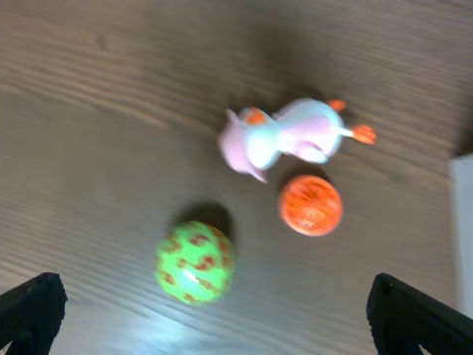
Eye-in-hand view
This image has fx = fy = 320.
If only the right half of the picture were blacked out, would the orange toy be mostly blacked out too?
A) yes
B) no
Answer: A
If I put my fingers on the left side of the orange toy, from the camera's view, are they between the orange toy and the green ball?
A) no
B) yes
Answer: B
